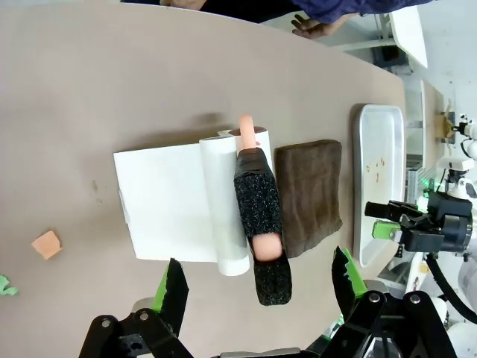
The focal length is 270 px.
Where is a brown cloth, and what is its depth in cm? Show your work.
Position in the image: (307, 167)
Edges: (308, 143), (309, 249)
Size in the image = √((309 − 308)² + (249 − 143)²) = 106 px
Actual size ≈ 16.8 cm
Depth = focal length × actual size ÷ size in the image = 270 × 16.8 ÷ 106 = 42.8 cm
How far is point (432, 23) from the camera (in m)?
2.530
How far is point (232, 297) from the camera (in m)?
0.339
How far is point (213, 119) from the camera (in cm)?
28.2
